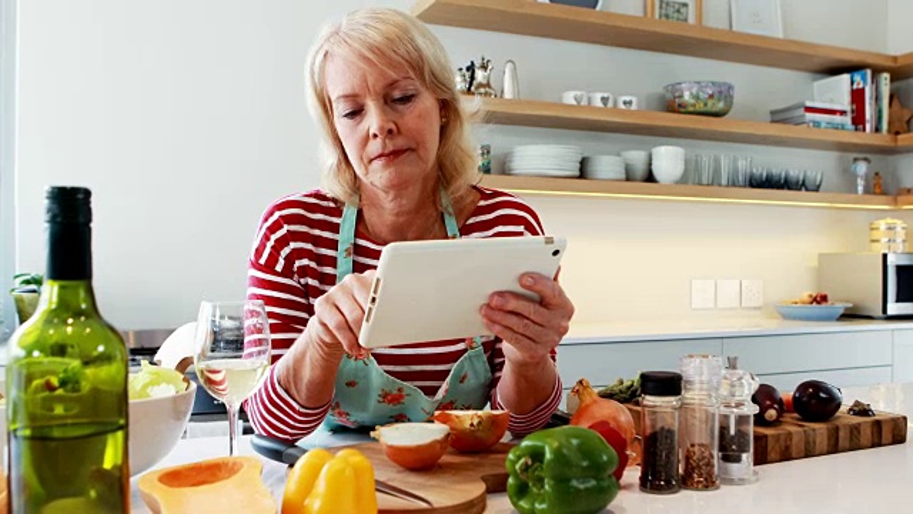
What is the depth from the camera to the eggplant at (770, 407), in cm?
126.4
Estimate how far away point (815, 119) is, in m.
3.832
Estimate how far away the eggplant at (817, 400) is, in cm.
127.9
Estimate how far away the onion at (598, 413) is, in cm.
107.3
